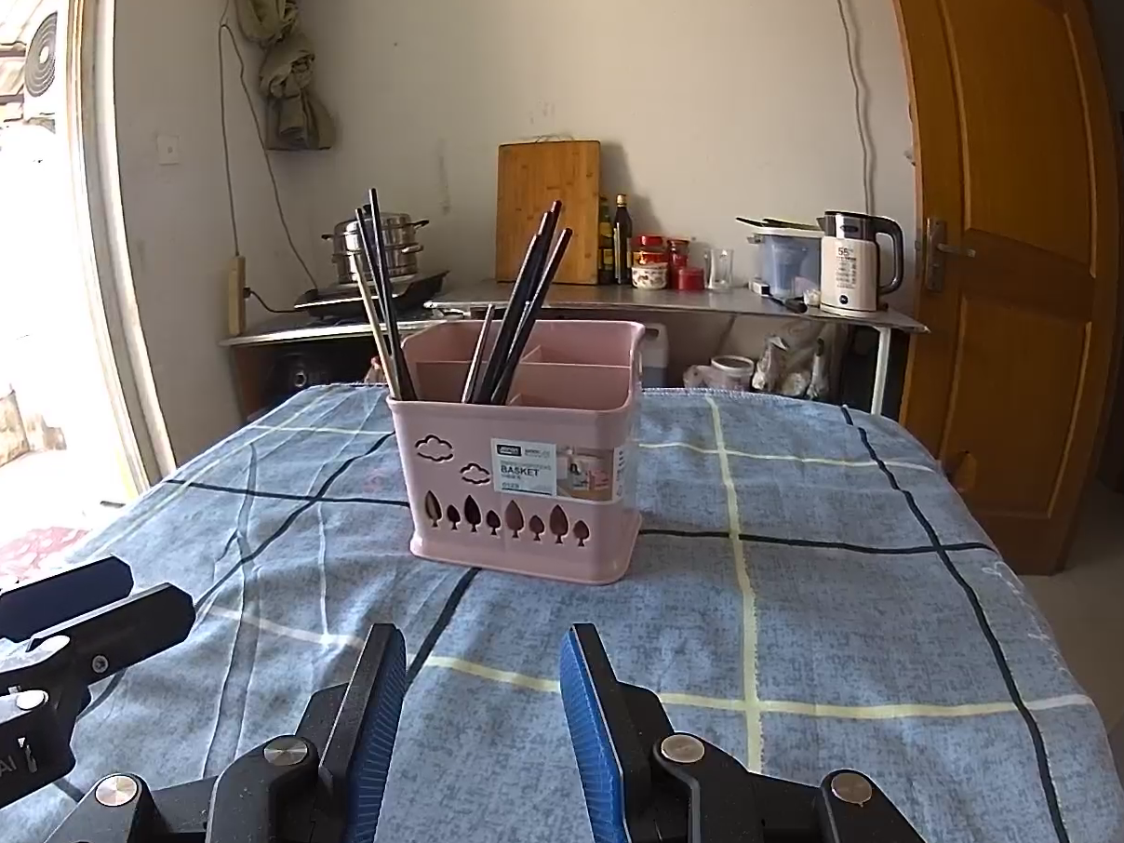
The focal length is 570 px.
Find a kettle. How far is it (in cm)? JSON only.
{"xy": [851, 236], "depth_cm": 94.9}
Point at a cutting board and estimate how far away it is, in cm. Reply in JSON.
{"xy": [536, 173], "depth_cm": 145.8}
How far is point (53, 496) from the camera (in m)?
2.315
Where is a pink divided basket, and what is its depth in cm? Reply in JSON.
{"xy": [530, 484], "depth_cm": 32.8}
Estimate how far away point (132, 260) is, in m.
1.157
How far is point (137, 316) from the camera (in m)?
1.213
